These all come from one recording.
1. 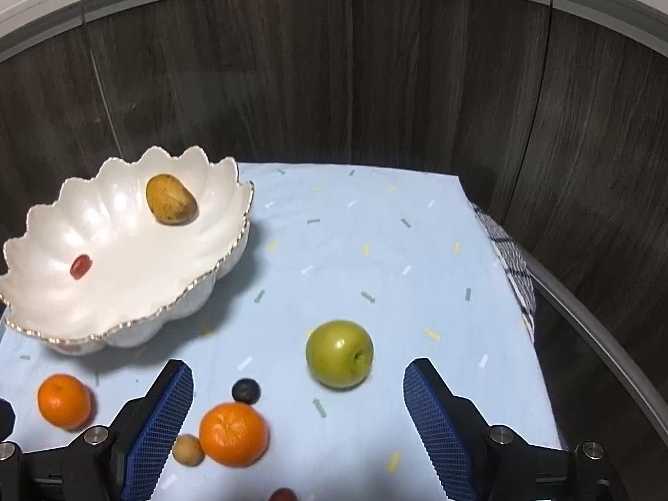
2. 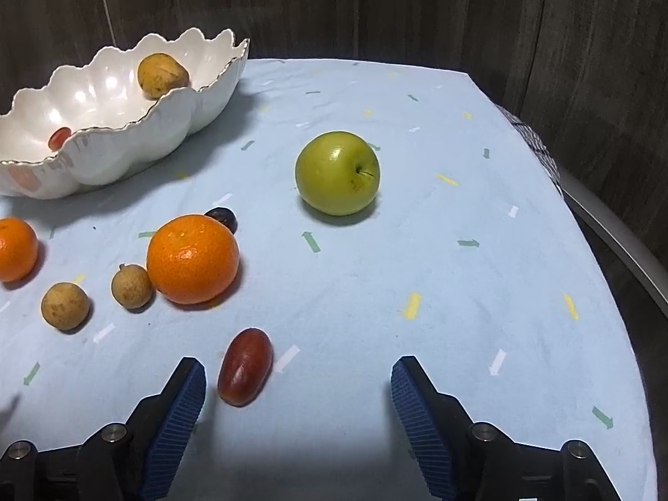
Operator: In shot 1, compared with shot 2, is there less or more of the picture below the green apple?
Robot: Less.
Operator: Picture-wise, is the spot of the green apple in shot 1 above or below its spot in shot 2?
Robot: Below.
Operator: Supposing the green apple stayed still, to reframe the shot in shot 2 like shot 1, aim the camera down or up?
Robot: Up.
